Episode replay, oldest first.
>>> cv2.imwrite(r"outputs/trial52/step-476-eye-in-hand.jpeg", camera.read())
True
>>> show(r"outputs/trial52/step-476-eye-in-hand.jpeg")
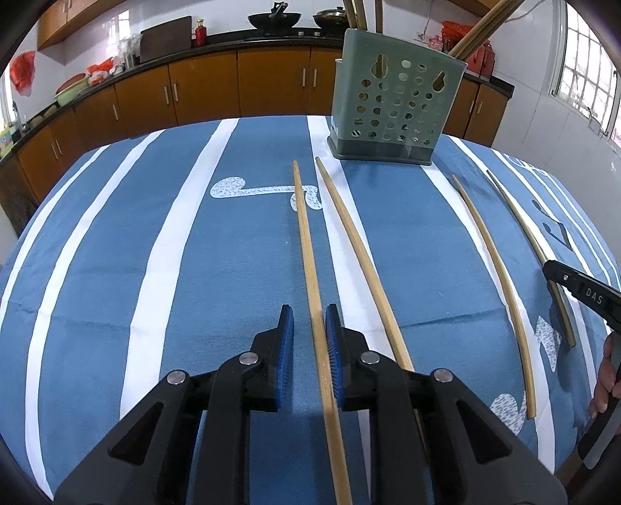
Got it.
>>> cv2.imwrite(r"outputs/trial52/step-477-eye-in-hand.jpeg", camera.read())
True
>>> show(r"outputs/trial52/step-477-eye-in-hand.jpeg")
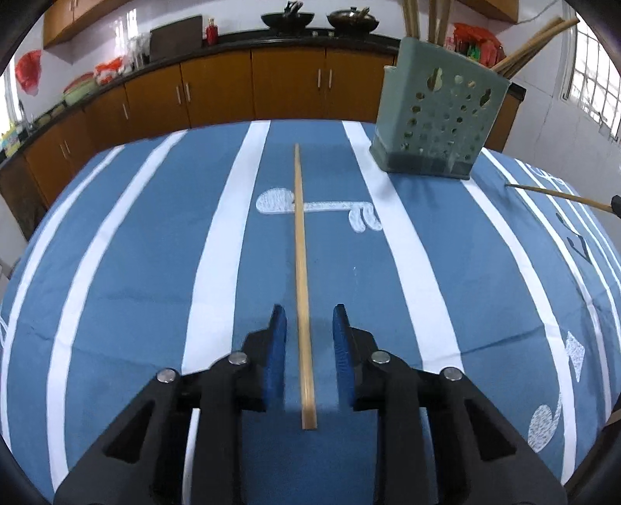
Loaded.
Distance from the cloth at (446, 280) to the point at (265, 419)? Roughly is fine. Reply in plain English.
Straight line: 6 inches.
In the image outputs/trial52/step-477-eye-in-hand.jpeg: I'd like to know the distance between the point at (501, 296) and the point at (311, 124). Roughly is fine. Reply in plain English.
About 12 inches apart.
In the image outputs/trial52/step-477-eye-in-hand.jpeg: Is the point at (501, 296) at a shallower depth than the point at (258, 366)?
no
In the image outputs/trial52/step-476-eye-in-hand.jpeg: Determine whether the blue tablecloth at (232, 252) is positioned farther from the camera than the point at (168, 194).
no
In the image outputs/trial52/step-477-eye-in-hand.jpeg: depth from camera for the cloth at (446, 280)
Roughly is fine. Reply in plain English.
Close to 6 inches.
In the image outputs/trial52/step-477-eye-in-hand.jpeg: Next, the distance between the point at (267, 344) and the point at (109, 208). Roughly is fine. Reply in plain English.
approx 9 inches
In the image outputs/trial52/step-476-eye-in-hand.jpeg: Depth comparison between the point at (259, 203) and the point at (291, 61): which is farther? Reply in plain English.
The point at (291, 61) sits farther back.
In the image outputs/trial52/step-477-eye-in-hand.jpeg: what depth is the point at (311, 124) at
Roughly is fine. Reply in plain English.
About 12 inches.
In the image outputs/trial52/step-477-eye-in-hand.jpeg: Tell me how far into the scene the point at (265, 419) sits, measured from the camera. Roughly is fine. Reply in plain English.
4 inches, roughly.
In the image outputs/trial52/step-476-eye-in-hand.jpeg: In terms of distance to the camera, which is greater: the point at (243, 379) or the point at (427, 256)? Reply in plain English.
I think the point at (427, 256).
